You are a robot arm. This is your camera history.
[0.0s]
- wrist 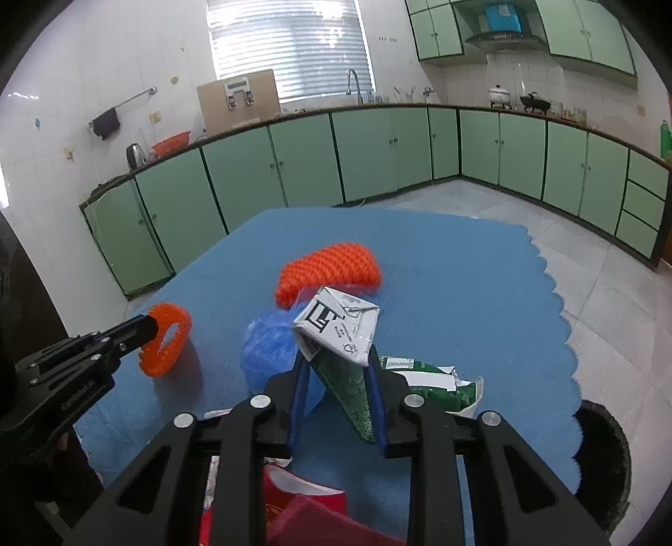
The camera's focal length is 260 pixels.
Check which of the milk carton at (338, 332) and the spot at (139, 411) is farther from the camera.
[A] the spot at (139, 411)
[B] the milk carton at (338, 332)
A
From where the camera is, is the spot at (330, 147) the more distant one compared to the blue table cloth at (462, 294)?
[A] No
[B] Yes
B
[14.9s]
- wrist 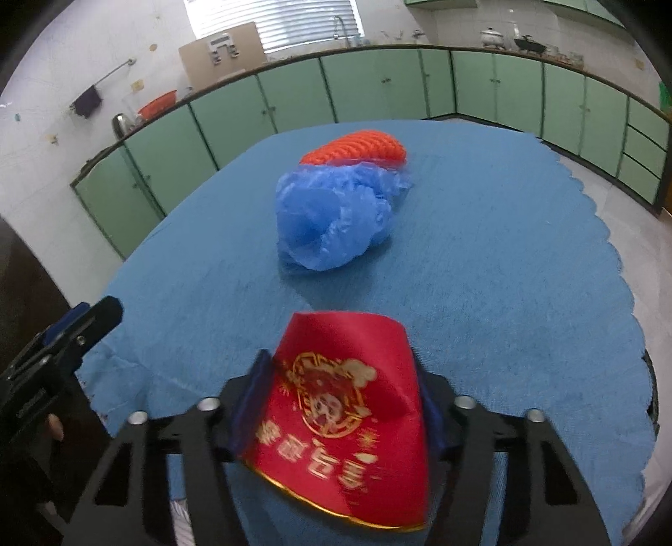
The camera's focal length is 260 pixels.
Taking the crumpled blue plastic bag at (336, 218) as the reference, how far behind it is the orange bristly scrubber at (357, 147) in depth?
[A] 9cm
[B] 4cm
A
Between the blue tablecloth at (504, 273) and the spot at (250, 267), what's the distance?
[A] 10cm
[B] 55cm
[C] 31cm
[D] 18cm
D
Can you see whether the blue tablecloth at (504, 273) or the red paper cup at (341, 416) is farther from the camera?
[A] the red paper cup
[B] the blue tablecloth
B
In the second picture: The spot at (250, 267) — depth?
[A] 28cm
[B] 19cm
B
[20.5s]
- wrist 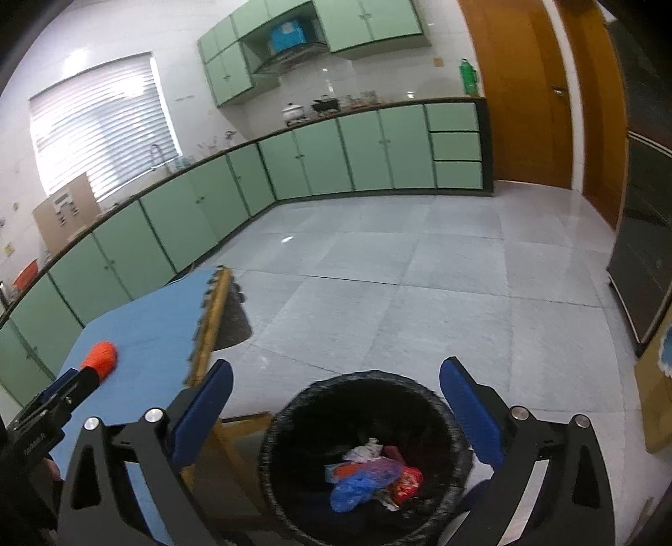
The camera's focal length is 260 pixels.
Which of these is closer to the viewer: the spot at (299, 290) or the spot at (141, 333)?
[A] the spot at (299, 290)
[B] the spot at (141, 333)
B
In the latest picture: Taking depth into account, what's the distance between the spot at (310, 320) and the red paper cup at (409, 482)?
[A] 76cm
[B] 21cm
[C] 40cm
A
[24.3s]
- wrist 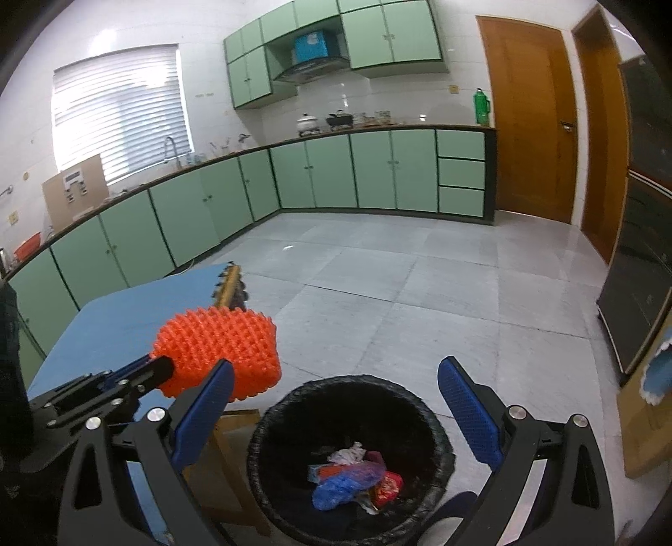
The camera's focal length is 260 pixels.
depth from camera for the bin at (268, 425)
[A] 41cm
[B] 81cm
A
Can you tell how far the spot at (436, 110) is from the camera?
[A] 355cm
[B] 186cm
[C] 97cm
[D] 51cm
B
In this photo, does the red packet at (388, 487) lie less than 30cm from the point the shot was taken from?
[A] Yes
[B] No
B
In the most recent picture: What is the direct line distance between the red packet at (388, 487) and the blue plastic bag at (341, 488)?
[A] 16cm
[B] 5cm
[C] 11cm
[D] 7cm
C
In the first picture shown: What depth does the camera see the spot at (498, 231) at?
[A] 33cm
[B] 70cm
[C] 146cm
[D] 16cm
A
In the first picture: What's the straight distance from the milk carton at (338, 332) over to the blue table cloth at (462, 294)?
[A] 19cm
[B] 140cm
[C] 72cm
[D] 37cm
A
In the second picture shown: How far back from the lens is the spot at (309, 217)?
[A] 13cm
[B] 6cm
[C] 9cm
A
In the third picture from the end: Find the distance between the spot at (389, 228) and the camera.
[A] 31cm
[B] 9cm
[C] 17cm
C
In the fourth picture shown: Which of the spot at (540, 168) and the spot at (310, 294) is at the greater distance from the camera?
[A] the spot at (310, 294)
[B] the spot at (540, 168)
B
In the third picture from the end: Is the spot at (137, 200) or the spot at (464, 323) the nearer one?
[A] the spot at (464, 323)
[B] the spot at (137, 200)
A
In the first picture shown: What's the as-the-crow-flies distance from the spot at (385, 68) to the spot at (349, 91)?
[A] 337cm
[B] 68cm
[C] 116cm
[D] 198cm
B
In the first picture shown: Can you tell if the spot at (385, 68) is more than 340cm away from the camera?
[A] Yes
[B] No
B
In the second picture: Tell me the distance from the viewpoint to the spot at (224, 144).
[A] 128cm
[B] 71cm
A
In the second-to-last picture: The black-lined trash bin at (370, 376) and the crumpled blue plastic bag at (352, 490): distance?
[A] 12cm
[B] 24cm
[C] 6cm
B
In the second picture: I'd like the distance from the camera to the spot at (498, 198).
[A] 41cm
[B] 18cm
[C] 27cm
B
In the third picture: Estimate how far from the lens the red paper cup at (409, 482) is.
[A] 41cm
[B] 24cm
A
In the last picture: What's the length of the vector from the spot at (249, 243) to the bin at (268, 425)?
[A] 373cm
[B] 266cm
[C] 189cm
C
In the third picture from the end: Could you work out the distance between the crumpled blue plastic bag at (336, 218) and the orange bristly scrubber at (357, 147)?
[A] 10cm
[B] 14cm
B
